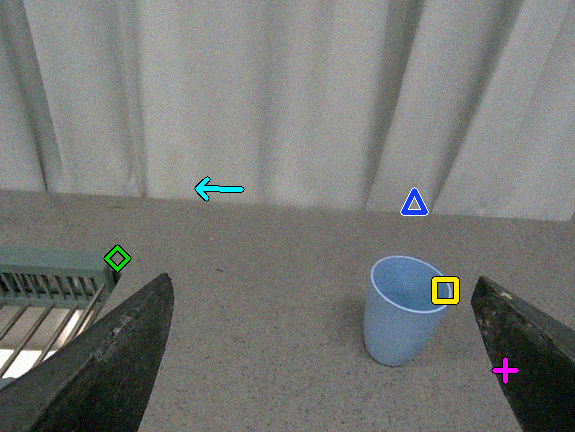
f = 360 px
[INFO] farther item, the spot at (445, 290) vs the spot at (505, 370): the spot at (445, 290)
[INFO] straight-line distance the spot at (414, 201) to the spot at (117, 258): 51.5 centimetres
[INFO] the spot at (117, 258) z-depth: 51.8 centimetres
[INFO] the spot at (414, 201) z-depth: 66.7 centimetres
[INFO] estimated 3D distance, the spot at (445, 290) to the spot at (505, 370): 29.0 centimetres
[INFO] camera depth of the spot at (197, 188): 65.0 centimetres
